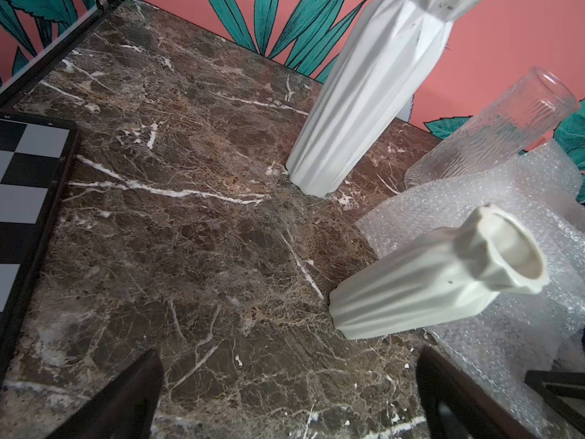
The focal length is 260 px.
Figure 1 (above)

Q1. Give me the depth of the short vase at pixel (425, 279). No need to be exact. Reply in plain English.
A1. Looking through the camera, the short vase at pixel (425, 279) is about 177 mm away.

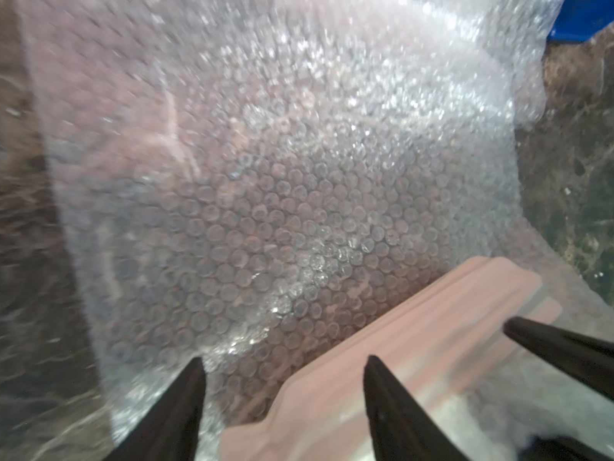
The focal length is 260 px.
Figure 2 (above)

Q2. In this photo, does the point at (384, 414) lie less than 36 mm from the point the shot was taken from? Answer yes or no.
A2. no

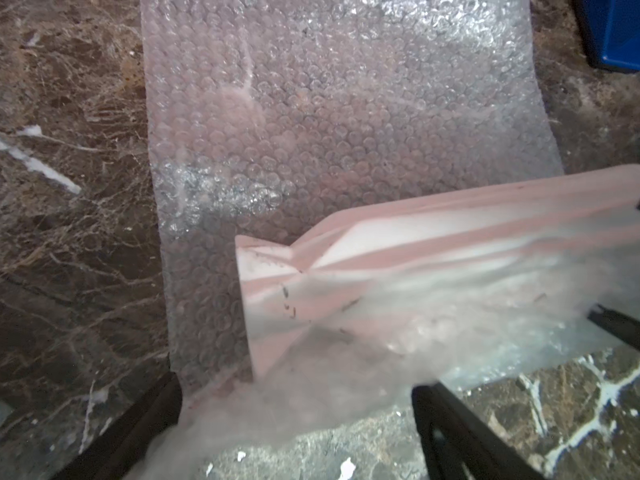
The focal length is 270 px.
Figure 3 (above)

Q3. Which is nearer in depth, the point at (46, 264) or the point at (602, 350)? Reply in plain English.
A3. Between the point at (602, 350) and the point at (46, 264), the nearer to the camera turns out to be the point at (46, 264).

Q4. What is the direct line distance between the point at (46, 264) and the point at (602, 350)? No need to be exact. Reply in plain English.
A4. Straight-line distance, the point at (46, 264) to the point at (602, 350): 373 mm.

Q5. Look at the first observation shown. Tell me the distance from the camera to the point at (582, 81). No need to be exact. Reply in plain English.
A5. From where the picture was taken, the point at (582, 81) is about 486 mm away.

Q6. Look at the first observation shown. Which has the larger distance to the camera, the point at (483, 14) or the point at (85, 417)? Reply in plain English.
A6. Comparing how far the point at (483, 14) and the point at (85, 417) are from the camera, the farther is the point at (483, 14).

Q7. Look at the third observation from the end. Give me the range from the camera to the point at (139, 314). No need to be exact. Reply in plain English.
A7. From the lens, the point at (139, 314) is about 226 mm away.

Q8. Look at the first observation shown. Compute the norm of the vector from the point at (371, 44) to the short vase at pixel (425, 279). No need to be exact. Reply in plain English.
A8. The 3D distance between the point at (371, 44) and the short vase at pixel (425, 279) comes to 176 mm.

